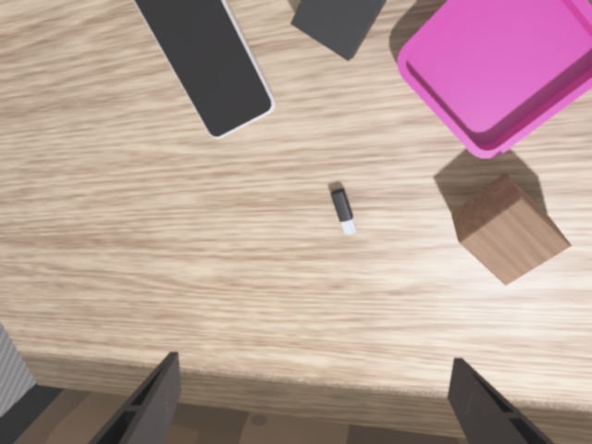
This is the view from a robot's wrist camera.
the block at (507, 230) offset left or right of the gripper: Right: 159 millimeters
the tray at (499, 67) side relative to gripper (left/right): Right
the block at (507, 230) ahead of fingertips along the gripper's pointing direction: 171 millimeters
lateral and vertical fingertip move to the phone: Left: 83 millimeters and up: 130 millimeters
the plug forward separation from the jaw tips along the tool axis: 251 millimeters
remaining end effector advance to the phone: 261 millimeters
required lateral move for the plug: Right
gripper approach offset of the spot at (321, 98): 250 millimeters
